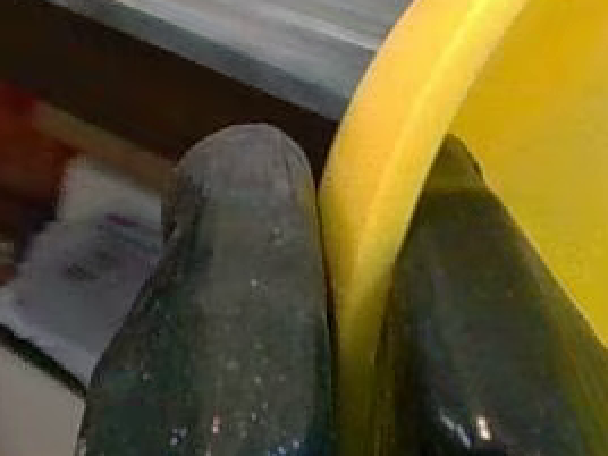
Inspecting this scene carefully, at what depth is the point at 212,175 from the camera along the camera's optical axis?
0.075 m

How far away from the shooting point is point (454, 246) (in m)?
0.068

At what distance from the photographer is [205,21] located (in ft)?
1.487

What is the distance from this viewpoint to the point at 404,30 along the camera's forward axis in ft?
0.258

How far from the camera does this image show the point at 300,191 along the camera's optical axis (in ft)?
0.244

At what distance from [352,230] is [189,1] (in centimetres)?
42.2

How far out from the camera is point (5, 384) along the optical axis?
0.959 meters

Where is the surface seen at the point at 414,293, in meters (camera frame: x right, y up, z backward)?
(0.008, -0.004, -0.066)

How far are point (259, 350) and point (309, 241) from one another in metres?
0.011

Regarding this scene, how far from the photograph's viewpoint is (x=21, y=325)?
0.904 meters

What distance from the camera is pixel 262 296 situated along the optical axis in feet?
0.210

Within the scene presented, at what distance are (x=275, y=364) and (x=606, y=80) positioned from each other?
0.263 ft

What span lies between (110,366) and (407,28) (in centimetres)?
3.7

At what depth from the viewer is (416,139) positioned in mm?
69

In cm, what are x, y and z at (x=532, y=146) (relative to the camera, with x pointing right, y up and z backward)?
(2.9, 1.1, -12.0)

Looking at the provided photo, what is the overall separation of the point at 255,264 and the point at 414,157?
0.047 ft

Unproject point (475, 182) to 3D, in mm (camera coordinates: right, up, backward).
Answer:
(14, 4, -75)
